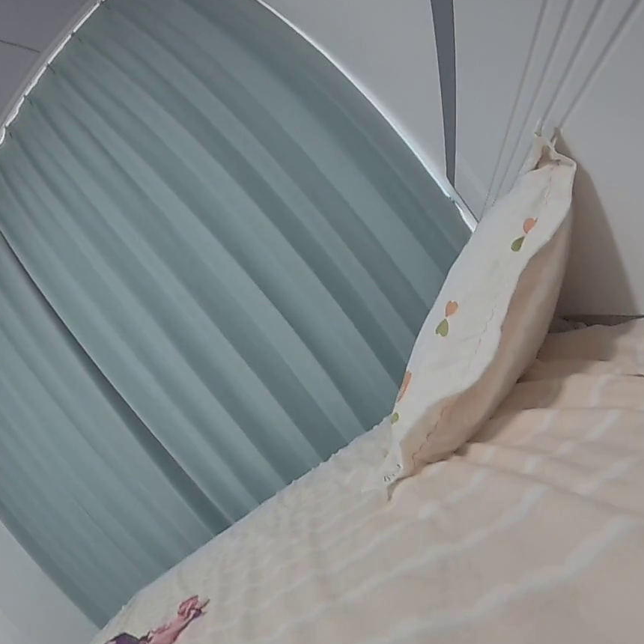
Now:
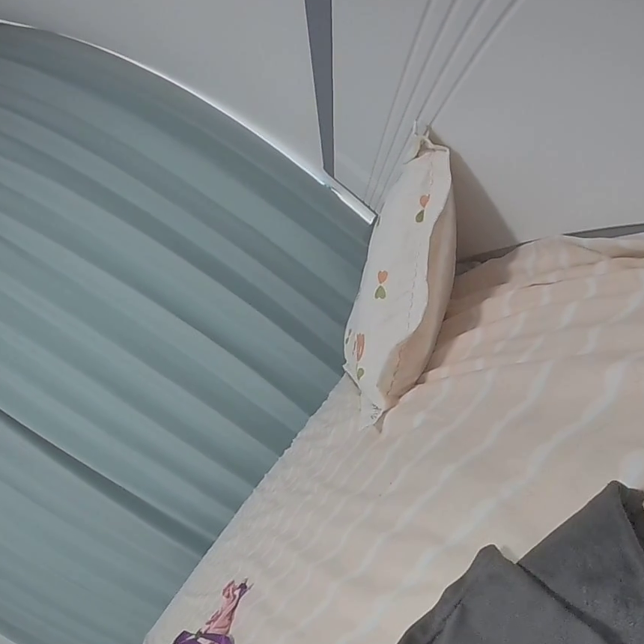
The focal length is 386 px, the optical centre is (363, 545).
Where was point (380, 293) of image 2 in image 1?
[443, 328]
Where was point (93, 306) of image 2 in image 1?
[184, 257]
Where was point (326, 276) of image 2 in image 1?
[422, 291]
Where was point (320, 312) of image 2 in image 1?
[405, 328]
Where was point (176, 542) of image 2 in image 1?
[197, 515]
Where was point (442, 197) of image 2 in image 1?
[551, 225]
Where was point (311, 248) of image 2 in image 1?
[417, 260]
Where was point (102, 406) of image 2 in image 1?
[166, 358]
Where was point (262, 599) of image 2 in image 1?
[198, 640]
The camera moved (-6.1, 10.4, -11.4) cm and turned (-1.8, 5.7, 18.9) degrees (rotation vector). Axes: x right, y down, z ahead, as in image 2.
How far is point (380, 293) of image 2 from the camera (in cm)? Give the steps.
Match in image 1: (443, 328)
Lens distortion: too large to triangulate
Estimated depth ~ 51.6 cm
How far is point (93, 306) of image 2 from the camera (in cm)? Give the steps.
Match in image 1: (184, 257)
Lens distortion: too large to triangulate
Estimated depth ~ 118.6 cm
